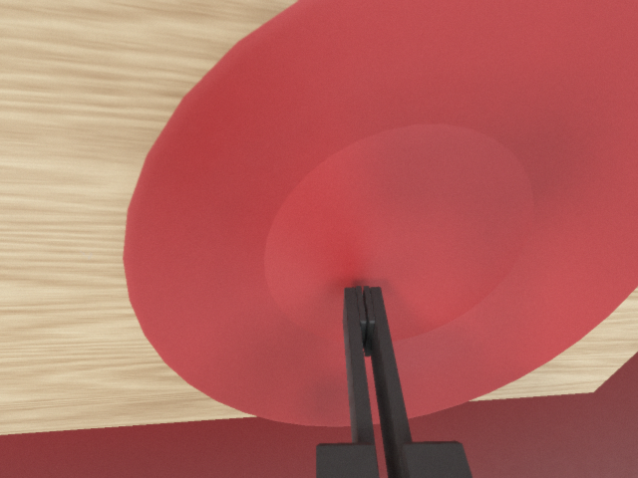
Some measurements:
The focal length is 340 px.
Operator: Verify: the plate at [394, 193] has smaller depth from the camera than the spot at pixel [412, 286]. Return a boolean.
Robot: True
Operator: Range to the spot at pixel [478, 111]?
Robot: 4.1 inches.
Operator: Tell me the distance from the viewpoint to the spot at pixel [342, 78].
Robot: 3.4 inches.
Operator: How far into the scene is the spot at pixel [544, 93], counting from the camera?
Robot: 3.9 inches.
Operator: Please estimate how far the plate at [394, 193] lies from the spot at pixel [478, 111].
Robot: 1.4 inches.
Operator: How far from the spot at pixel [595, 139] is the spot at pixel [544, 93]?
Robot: 1.1 inches.
